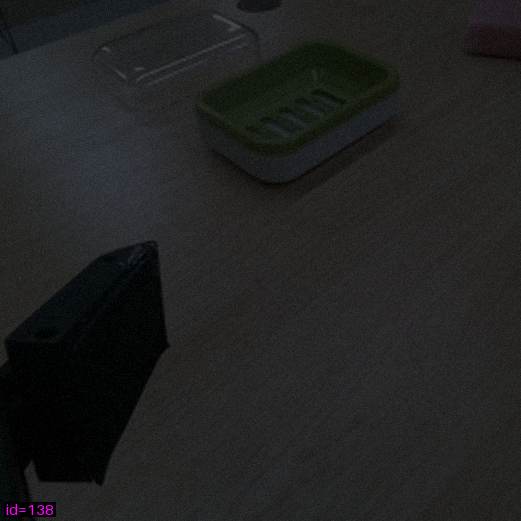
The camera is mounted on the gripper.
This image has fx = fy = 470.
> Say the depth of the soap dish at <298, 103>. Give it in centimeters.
35.6
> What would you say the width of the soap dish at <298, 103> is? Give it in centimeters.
13.6
